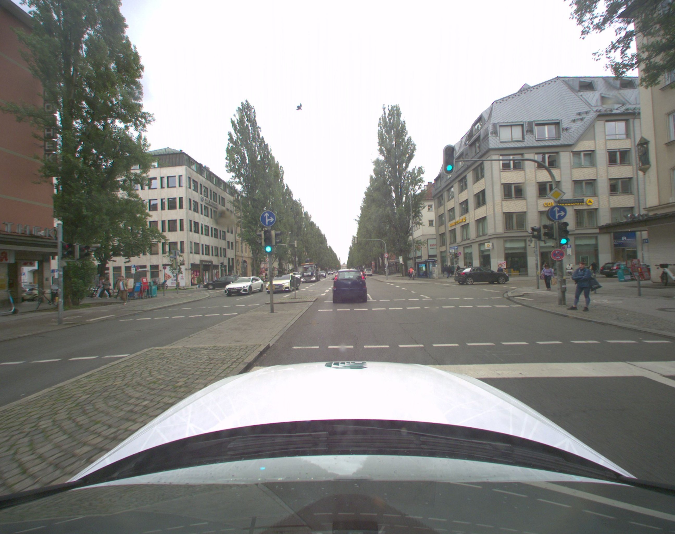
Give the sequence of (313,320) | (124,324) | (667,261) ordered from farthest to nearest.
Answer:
(667,261), (124,324), (313,320)

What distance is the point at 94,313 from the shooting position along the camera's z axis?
1249 centimetres

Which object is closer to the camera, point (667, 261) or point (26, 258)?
point (667, 261)

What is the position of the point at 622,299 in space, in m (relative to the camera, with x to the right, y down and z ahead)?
(11.04, 1.31, 9.96)

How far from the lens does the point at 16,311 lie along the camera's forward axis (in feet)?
40.9

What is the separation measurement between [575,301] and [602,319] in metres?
3.97

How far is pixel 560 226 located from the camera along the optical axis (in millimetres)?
29230

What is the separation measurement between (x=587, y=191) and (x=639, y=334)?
33.8 m

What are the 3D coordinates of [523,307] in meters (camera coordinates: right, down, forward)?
(7.03, 1.62, 9.80)

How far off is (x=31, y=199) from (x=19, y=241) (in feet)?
12.4

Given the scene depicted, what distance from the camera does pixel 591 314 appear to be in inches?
309

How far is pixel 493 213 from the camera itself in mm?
29398

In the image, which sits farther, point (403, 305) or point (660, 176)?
point (660, 176)

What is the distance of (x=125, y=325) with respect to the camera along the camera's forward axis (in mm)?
8915

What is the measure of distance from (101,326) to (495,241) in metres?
33.8

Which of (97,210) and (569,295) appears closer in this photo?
(569,295)

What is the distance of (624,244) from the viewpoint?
2873cm

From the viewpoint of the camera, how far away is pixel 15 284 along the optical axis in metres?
17.1

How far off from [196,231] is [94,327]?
119ft

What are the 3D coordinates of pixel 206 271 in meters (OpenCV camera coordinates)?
(-23.39, 1.00, 43.65)

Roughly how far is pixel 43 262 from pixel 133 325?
15.9 metres

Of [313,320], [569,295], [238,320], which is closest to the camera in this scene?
[313,320]

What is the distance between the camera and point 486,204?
30676 mm
